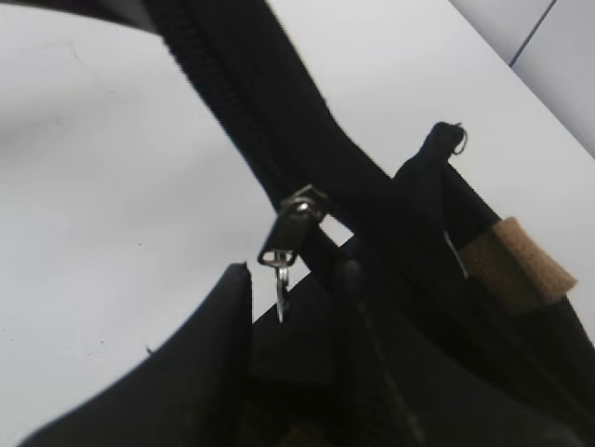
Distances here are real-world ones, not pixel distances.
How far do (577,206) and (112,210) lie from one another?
34.9 centimetres

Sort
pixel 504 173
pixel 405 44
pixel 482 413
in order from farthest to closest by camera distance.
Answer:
pixel 405 44 → pixel 504 173 → pixel 482 413

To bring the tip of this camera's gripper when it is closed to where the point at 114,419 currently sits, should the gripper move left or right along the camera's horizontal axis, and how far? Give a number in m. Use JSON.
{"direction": "left", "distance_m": 0.023}

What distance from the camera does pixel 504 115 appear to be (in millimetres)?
389

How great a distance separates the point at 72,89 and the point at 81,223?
12.2cm

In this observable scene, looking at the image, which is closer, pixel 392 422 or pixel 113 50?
pixel 392 422

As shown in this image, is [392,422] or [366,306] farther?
[366,306]

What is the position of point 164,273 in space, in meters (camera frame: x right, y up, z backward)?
(-0.092, -0.045, -0.312)

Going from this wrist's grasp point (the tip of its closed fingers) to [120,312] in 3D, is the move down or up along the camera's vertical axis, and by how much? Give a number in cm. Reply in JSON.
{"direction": "down", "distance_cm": 4.3}

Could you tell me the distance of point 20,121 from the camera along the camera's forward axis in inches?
14.10

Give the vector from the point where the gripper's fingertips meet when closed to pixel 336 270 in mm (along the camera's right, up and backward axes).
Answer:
(11, 9, 3)

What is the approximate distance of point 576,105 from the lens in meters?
0.382

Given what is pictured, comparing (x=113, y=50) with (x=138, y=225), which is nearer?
(x=138, y=225)

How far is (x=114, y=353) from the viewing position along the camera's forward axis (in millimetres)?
287

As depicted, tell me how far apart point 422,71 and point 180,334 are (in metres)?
0.375

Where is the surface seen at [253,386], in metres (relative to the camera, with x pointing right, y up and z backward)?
(-0.011, -0.043, -0.109)

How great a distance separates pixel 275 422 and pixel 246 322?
0.024 metres

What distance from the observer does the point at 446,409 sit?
62mm

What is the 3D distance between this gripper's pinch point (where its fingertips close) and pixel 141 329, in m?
0.207

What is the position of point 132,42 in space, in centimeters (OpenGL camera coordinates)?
(-14.5, 14.2, -39.8)

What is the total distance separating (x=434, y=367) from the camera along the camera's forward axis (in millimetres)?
74

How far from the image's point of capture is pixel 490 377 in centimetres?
11.7

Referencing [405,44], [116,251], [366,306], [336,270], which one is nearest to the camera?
[366,306]

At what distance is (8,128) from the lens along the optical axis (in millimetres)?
355

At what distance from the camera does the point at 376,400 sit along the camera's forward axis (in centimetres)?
7.7

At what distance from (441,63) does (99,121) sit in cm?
29.4

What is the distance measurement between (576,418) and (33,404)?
0.284 m
